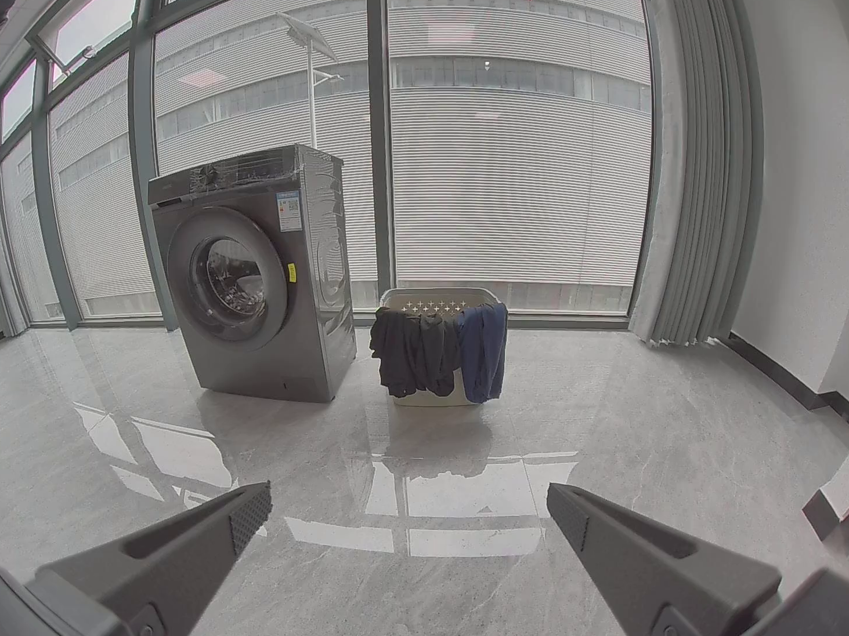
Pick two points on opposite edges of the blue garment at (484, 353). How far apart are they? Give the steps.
True size ≈ 12.9 cm
Endpoints: (459, 353), (504, 353)
Apparent size = 504 − 459 = 45 px
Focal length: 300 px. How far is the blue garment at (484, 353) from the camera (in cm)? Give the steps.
Distance from the camera = focal length × true size / apparent size = 300 × 12.9 / 45 = 86.0 cm
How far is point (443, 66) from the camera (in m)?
1.143
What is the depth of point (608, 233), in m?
1.415
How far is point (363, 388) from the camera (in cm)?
113.3
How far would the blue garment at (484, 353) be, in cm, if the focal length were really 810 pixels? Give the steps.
Distance from the camera = focal length × true size / apparent size = 810 × 12.9 / 45 = 232.2 cm
